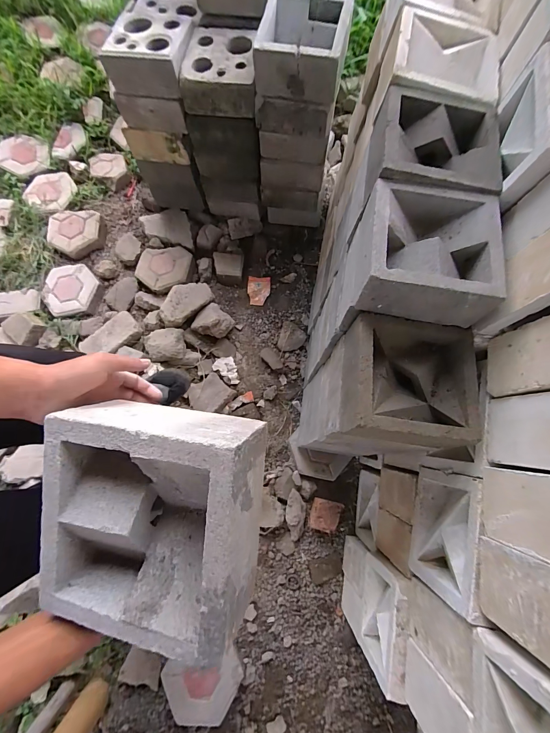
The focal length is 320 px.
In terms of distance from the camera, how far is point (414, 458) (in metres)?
0.709

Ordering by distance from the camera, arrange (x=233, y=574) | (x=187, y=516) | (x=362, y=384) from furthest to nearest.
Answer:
(x=362, y=384) → (x=187, y=516) → (x=233, y=574)

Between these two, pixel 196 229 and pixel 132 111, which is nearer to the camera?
pixel 132 111

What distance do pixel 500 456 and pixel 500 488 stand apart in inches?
1.84

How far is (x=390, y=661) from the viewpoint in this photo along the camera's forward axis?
1.930ft

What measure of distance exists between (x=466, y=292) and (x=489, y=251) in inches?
3.72

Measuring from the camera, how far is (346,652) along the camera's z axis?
0.930m

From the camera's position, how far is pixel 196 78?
2.647 ft

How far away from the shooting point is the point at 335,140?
1379mm

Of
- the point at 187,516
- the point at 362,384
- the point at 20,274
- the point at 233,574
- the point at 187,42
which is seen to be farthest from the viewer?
the point at 20,274

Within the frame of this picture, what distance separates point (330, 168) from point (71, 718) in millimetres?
2037

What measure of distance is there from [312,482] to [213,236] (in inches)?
38.68

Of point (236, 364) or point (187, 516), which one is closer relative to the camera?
point (187, 516)

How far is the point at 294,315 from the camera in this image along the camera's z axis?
1191 mm

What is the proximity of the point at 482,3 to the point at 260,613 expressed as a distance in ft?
5.485

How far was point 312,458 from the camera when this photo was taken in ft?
3.453

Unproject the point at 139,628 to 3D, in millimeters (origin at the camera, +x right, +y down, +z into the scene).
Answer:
(-124, 239, 288)

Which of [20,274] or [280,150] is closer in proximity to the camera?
[280,150]

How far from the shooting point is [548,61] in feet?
1.568

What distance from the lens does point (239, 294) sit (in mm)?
1213

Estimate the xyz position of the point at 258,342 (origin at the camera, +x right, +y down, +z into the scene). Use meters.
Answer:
(-0.059, -0.087, 1.164)

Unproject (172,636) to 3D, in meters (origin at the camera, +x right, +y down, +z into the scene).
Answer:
(-0.091, 0.240, 0.281)

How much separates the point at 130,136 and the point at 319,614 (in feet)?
5.215
